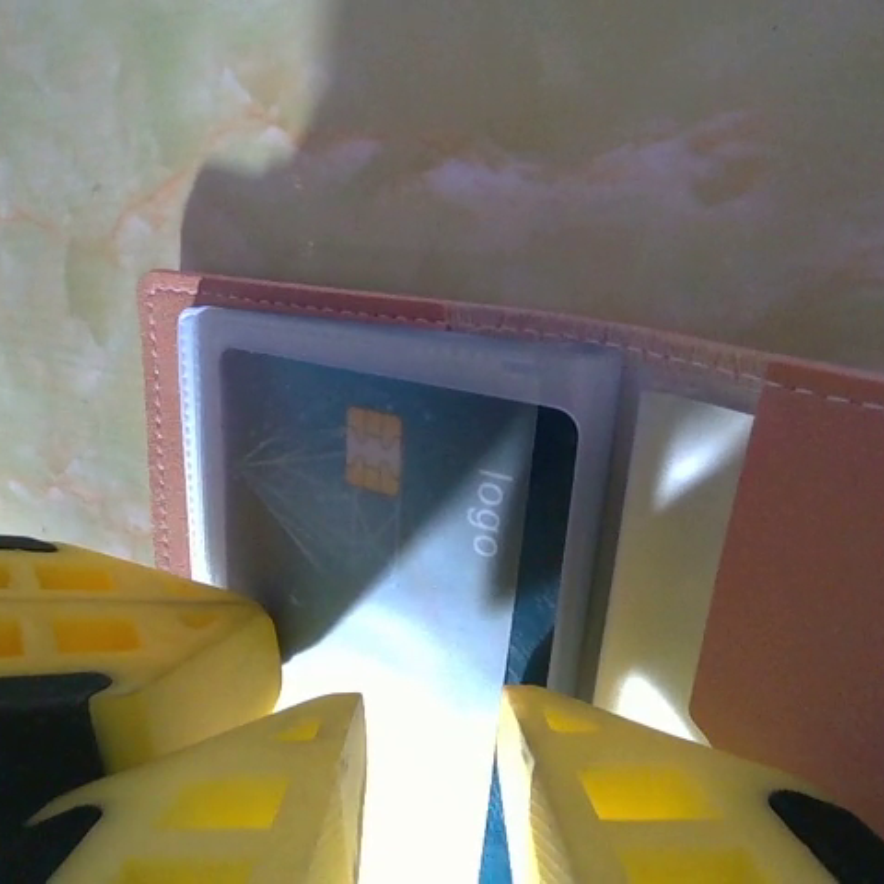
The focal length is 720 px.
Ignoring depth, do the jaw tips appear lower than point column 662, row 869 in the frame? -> no
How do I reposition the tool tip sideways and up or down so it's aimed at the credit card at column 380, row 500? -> left: 0.3in; up: 1.0in
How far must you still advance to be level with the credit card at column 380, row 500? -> 0.5in
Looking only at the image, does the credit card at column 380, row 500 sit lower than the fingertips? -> no
